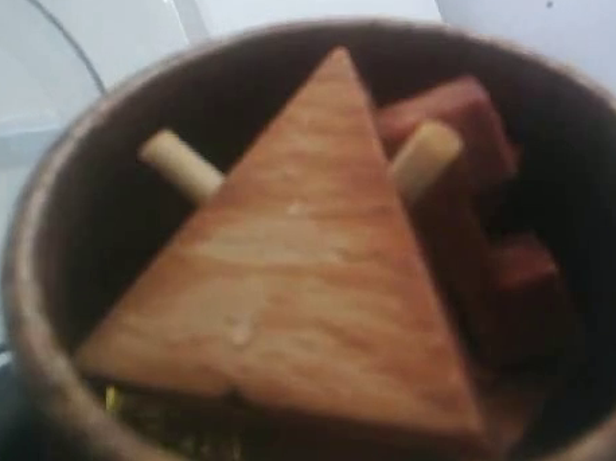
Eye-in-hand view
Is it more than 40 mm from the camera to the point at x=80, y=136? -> Yes.
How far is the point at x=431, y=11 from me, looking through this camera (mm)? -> Roughly 686 mm.
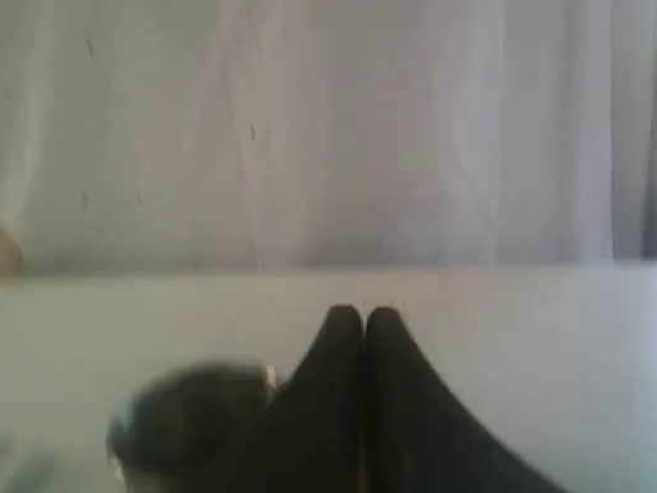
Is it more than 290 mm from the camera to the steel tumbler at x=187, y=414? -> Yes.
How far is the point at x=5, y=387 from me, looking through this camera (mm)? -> Roughly 590 mm.
